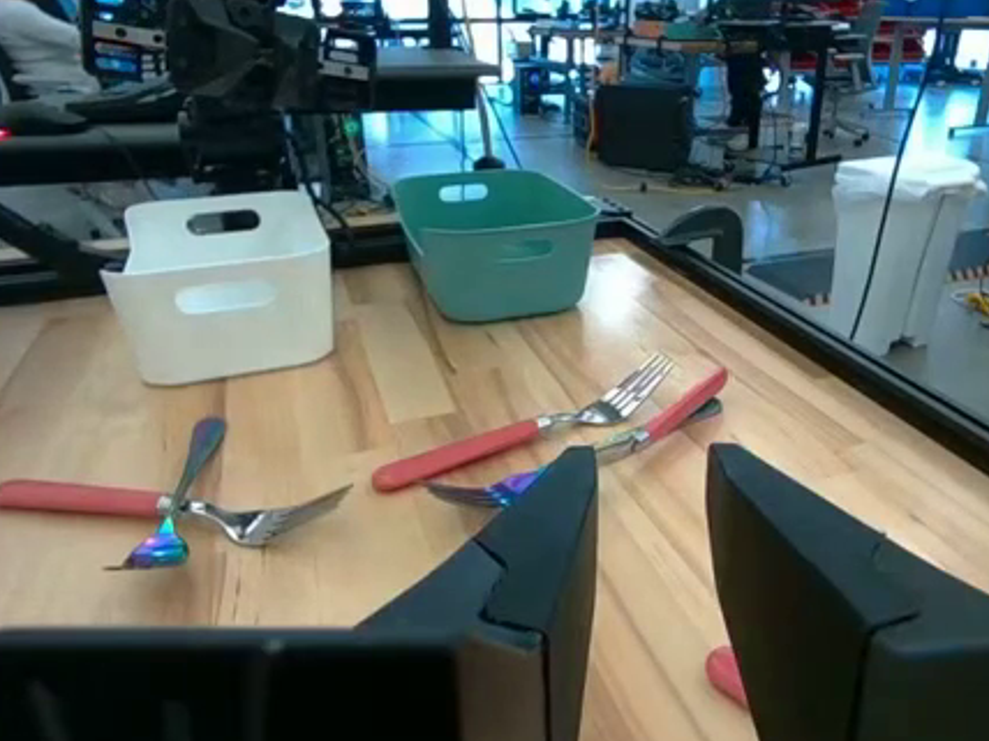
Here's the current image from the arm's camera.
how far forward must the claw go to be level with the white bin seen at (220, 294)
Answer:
It's 0.360 metres.
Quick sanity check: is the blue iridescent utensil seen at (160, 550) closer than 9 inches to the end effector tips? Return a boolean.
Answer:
False
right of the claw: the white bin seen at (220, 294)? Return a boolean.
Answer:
False
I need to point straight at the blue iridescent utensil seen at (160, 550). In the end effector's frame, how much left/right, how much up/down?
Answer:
Go 0.196 metres to the left and 0.141 metres down.
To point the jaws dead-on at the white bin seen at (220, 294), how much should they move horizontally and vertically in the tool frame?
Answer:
Aligning the claw with the white bin seen at (220, 294) in the gripper frame takes 0.246 metres to the left and 0.082 metres down.
